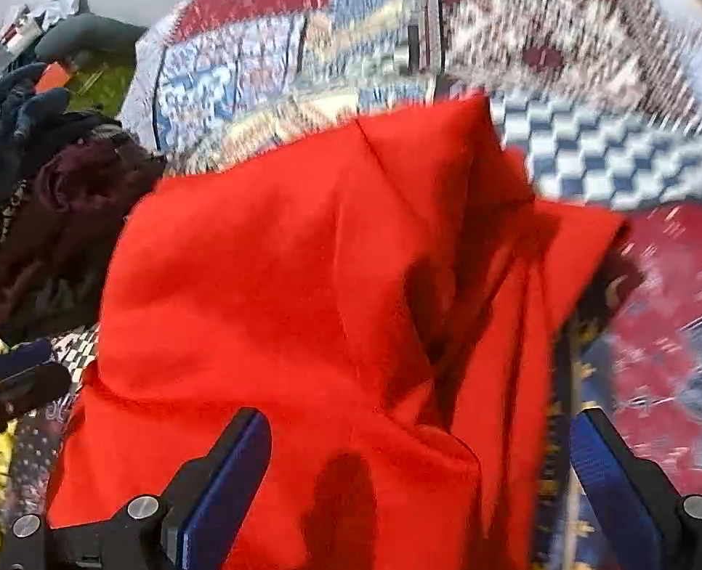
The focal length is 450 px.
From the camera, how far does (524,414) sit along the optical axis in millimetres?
133

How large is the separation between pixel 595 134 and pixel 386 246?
17.0 centimetres

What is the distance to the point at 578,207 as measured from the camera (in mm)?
168

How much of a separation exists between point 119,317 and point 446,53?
31.3cm

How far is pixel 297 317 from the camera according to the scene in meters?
0.164

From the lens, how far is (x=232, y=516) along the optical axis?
0.270 feet

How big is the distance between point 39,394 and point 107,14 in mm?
1810

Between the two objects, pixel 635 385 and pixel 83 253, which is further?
pixel 83 253

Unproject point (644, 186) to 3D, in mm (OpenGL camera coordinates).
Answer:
(152, 54, -195)

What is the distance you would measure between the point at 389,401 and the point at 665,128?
0.789ft

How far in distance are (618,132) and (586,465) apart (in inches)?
8.27

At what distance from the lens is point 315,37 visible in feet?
1.557

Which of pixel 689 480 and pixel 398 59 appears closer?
pixel 689 480

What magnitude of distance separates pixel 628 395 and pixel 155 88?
24.40 inches

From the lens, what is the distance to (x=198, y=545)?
0.068 meters

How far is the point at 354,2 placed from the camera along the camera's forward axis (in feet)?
1.515

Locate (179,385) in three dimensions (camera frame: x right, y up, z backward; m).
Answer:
(-0.077, -0.043, -0.187)

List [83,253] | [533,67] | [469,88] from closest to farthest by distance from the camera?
[469,88] → [533,67] → [83,253]

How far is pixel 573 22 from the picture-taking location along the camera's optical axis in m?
0.299

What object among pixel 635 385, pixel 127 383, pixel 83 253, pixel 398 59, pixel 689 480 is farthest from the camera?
pixel 83 253

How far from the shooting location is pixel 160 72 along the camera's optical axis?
53.0 centimetres

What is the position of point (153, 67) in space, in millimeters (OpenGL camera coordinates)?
(-290, 306, -541)
